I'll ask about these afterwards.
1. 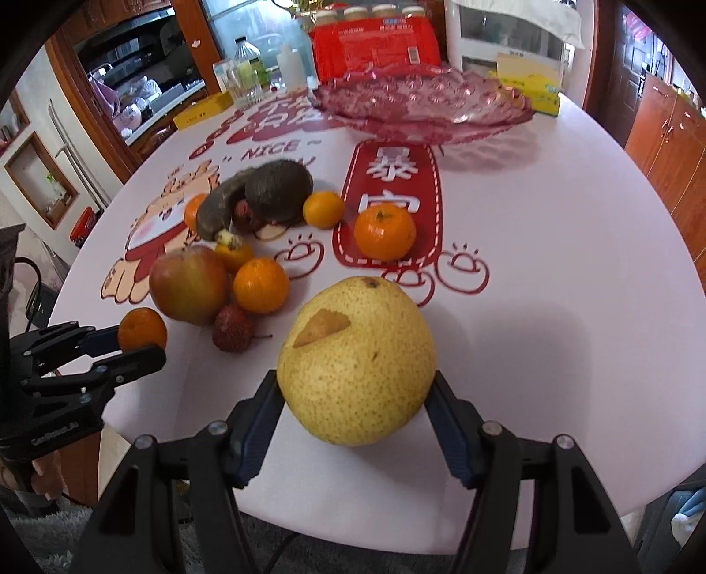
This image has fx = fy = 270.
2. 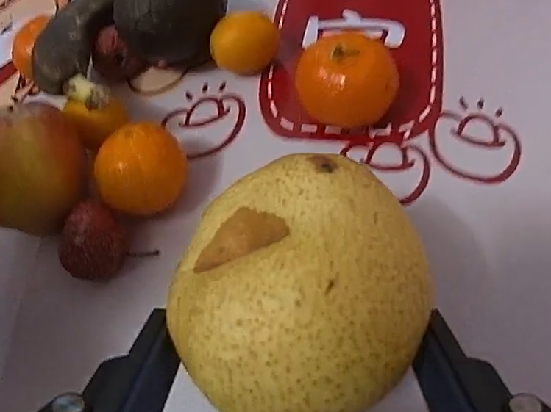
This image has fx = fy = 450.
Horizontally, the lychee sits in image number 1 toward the left.
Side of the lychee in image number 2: left.
